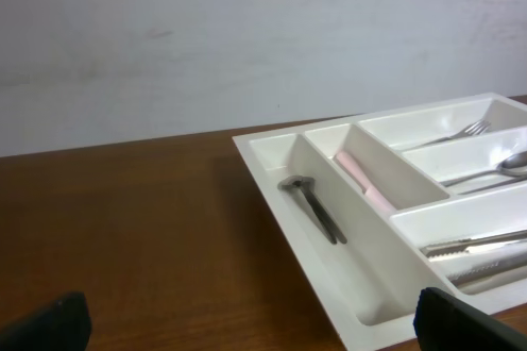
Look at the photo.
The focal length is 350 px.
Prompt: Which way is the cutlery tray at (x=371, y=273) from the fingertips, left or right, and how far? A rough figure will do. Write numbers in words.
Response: Four inches right

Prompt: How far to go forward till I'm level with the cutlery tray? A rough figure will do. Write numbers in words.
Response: Seven inches

